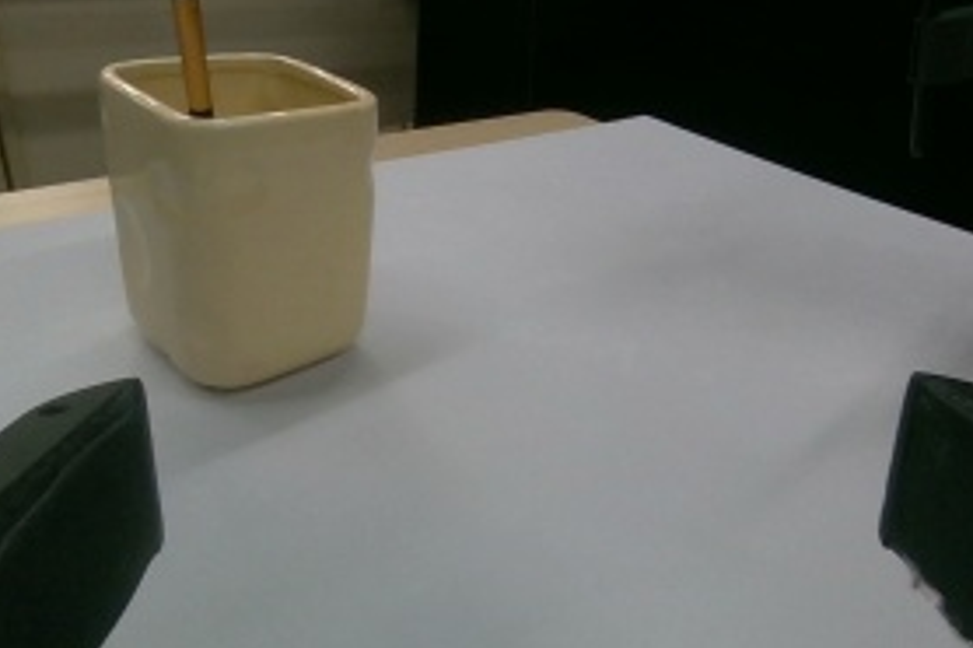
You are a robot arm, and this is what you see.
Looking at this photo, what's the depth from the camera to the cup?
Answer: approximately 0.255 m
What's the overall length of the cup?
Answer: approximately 0.137 m
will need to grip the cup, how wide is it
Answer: approximately 0.095 m
